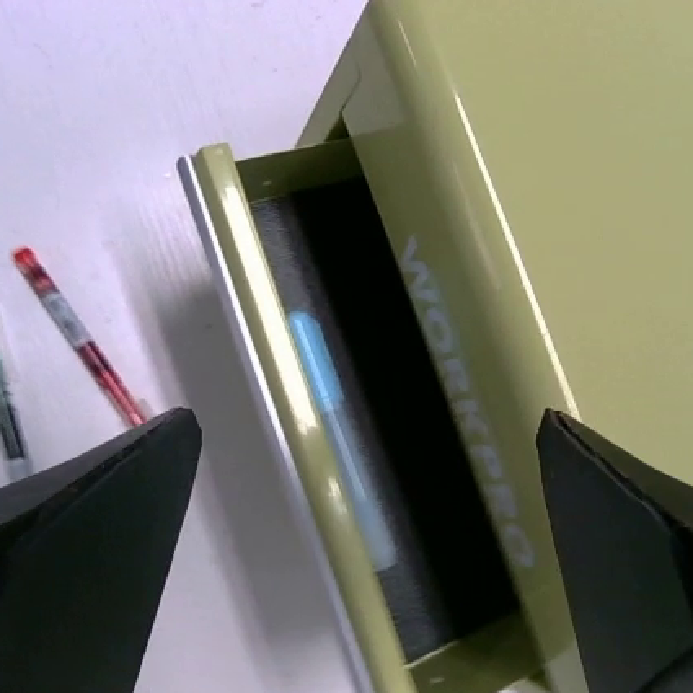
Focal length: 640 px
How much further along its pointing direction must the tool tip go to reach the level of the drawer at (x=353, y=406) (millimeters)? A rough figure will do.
88
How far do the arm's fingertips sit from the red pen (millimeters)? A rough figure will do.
256
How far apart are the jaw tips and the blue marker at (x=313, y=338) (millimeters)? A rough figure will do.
133
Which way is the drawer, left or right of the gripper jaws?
left
